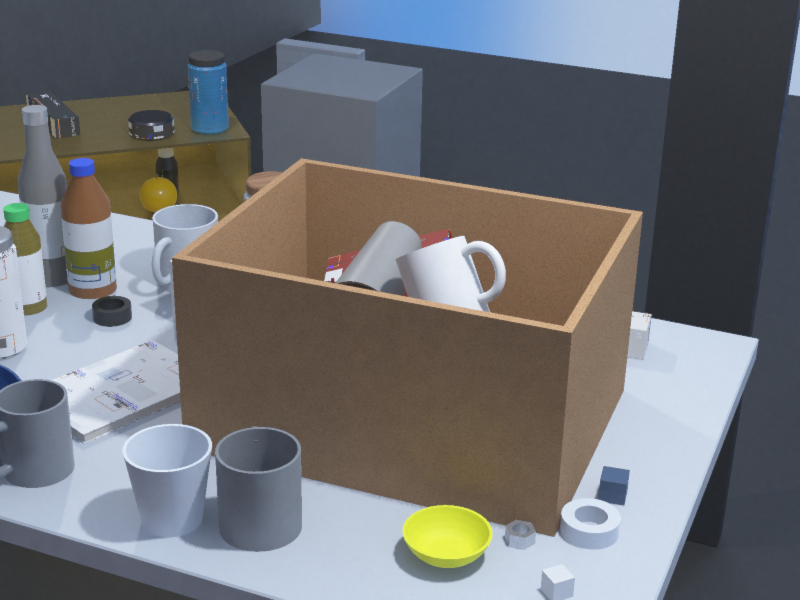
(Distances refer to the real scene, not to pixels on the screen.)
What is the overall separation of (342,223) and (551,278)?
0.832ft

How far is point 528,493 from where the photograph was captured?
128.2 centimetres

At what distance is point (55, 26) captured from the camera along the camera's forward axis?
473.1 centimetres

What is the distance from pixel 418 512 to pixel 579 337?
22.6 cm

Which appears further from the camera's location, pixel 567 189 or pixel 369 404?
pixel 567 189

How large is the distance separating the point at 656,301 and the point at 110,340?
4.319 feet

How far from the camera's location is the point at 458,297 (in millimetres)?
1279

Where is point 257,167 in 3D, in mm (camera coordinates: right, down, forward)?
(-497, -462, 4729)

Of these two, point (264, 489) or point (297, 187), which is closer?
point (264, 489)

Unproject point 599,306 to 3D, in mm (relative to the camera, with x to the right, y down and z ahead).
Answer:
(191, 6, 1300)

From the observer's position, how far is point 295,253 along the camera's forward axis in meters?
1.579

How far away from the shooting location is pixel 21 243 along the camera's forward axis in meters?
1.641

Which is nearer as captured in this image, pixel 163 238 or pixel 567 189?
pixel 163 238

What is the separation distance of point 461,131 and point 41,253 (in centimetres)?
354.7

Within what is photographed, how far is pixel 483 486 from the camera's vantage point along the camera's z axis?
4.256ft

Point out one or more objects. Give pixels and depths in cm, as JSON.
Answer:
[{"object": "bottle", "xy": [27, 257], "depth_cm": 165.0}, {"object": "cube", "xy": [557, 583], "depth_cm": 119.7}]

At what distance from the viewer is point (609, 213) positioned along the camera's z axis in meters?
1.449

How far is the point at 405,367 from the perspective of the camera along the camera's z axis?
1273 mm
